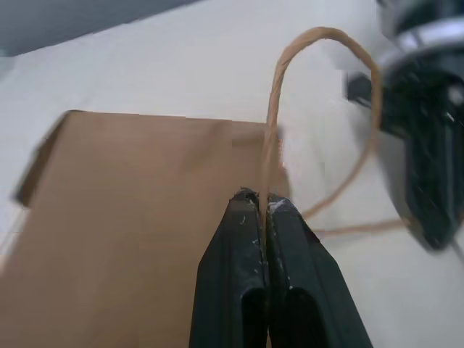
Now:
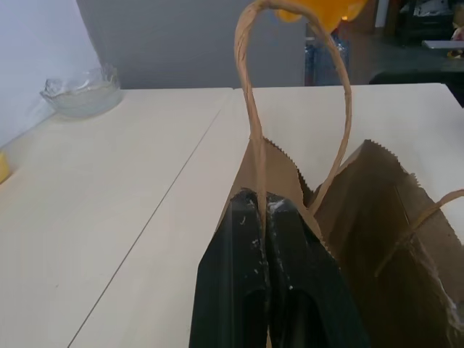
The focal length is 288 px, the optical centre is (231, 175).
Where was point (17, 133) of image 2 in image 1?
out of view
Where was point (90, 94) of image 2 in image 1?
out of view
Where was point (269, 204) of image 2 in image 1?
on the gripper
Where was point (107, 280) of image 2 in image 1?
out of view
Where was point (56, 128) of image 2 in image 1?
out of view
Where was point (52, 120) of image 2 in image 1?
out of view
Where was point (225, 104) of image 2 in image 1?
[119, 39]
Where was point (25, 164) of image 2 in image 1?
out of view
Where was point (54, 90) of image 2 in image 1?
out of view
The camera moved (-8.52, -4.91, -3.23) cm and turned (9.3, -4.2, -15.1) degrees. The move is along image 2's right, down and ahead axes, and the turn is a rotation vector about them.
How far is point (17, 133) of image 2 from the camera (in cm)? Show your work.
In image 1: out of view, so can't triangulate
Depth ≈ 57.1 cm
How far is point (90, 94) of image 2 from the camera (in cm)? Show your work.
In image 1: out of view, so can't triangulate
Depth ≈ 58.2 cm
